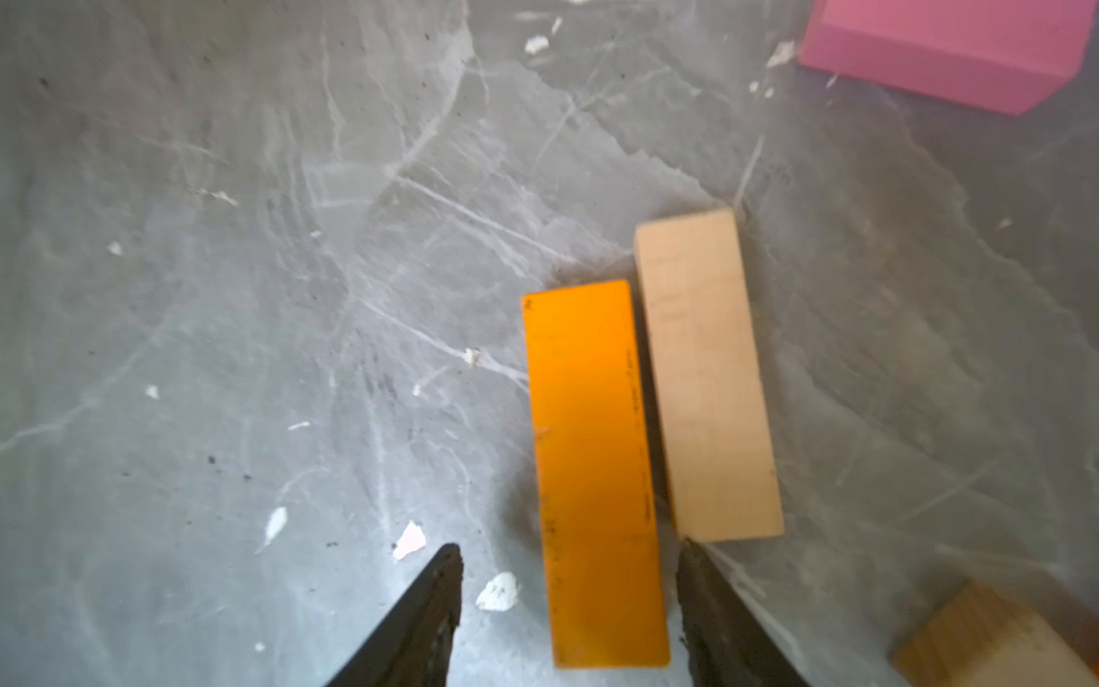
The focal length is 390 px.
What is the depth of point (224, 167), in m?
0.13
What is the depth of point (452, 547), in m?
0.09
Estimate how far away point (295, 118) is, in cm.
13.0
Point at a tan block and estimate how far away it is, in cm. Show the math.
Pixel: (707, 382)
Edges: (655, 386), (760, 370)
Span in the image = √((760 − 655)² + (386 − 370)²) = 106 px
Real span ≈ 2.5 cm
Distance = focal length × real span / span in the image = 390 × 2.5 / 106 = 9.2 cm
